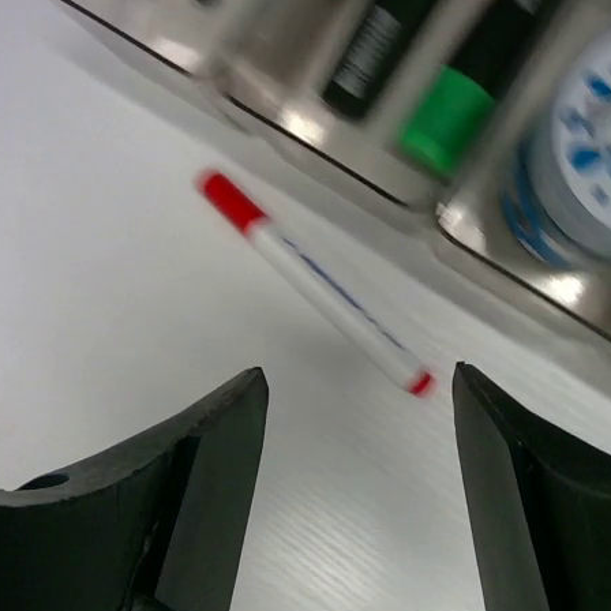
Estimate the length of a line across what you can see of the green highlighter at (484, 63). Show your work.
Physical size ≈ 2.3 cm
Endpoints: (460, 48), (511, 80)
Size in pixels = sqrt((511 - 460)^2 + (80 - 48)^2) = 60 px
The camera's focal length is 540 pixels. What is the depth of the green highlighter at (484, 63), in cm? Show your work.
Distance from the camera = focal length * physical size / size in pixels = 540 * 2.3 / 60 = 20.7 cm
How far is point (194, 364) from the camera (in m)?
0.22
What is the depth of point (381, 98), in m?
0.21
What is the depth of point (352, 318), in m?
0.21
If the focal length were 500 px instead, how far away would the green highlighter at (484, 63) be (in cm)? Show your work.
Distance from the camera = focal length * physical size / size in pixels = 500 * 2.3 / 60 = 19.2 cm
